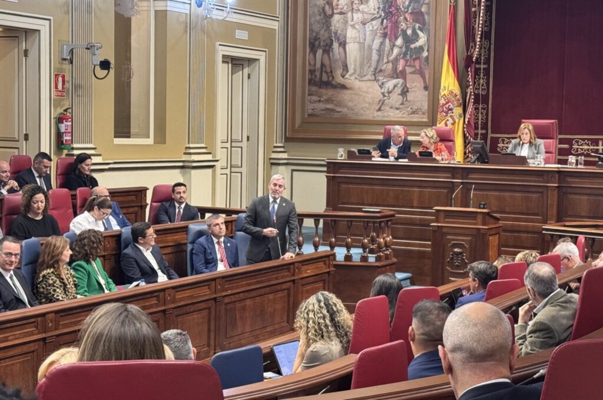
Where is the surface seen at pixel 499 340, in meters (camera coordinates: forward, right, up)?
(1.82, 0.43, -0.31)

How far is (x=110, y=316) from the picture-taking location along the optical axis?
1.88 metres

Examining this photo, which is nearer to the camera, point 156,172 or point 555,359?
point 555,359

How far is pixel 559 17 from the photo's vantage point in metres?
11.2

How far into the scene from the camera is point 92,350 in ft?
5.98

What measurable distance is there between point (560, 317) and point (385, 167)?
19.9 feet

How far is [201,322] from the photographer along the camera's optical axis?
5.75 m

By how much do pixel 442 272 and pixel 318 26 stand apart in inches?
199

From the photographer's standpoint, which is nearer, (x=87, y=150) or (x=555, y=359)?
(x=555, y=359)

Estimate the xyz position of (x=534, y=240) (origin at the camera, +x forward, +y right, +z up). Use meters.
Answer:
(8.80, 2.48, -0.43)

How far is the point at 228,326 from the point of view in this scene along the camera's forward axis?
236 inches

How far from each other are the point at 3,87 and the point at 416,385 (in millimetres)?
8332

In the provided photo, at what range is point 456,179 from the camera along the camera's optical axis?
915 cm

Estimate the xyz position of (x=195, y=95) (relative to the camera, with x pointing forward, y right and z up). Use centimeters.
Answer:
(1100, -141, 139)

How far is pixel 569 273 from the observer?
4.54 meters

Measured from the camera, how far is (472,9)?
10898 millimetres

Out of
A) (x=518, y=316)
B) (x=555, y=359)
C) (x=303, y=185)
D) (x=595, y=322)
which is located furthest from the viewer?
(x=303, y=185)

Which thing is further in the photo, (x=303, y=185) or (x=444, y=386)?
(x=303, y=185)

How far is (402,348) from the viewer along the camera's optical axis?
2.74 meters

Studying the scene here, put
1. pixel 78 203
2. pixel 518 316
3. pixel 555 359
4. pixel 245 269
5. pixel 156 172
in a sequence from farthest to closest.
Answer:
pixel 156 172 > pixel 78 203 > pixel 245 269 > pixel 518 316 > pixel 555 359

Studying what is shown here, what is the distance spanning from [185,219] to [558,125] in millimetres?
5644

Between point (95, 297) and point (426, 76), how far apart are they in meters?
7.65

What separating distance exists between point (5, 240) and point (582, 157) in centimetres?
640
